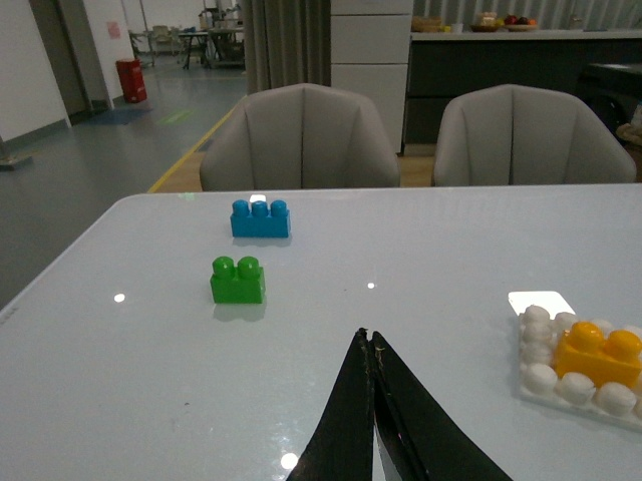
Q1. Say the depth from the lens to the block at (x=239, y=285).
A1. 51.0 centimeters

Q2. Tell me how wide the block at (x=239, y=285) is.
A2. 6.7 centimeters

